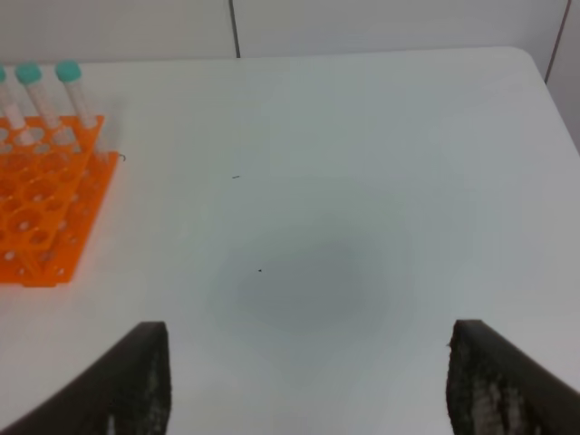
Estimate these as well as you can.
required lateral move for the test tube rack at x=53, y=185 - left
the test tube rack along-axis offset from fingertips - 327 millimeters
